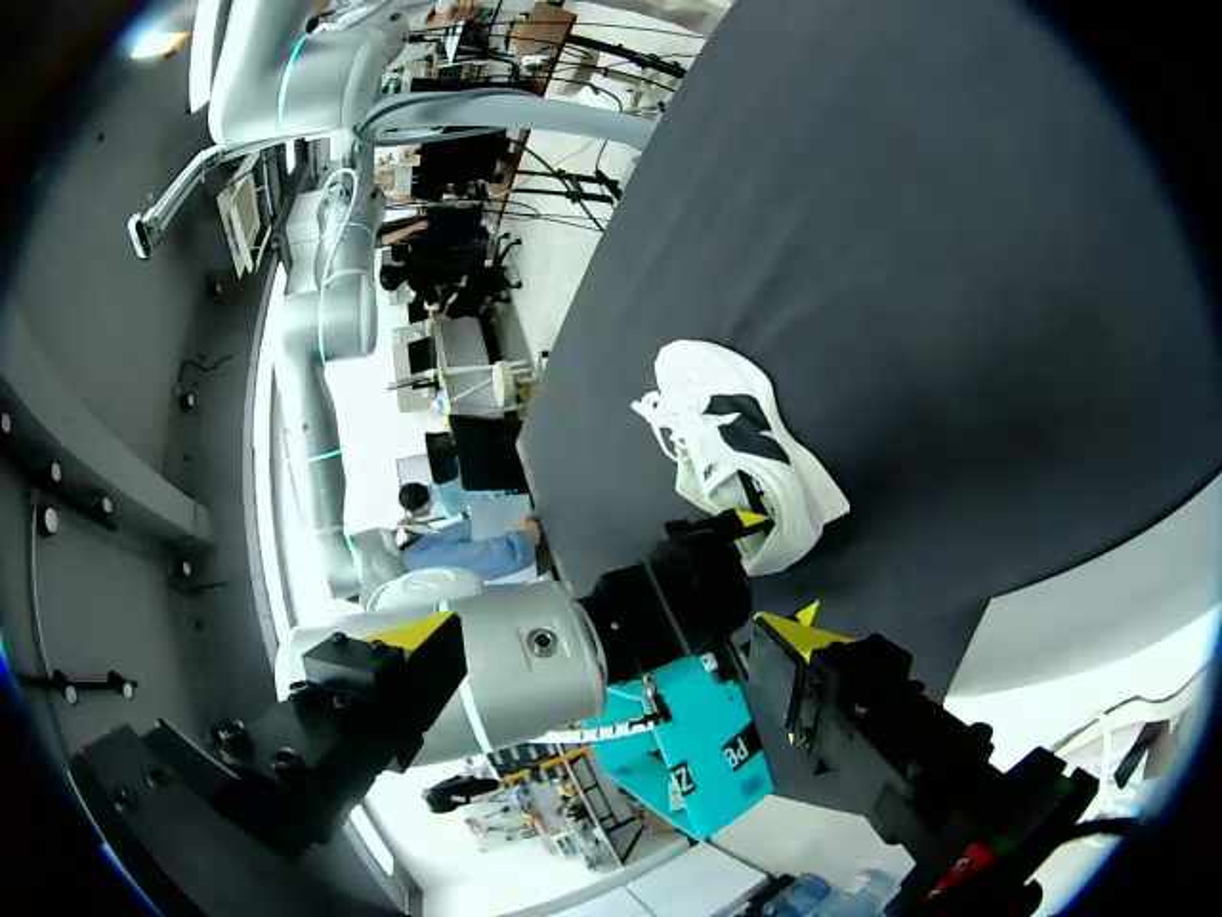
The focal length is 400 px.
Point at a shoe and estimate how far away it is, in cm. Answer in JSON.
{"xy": [711, 411], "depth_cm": 38.8}
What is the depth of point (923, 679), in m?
0.264
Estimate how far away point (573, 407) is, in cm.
84.2
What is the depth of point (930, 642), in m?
0.259
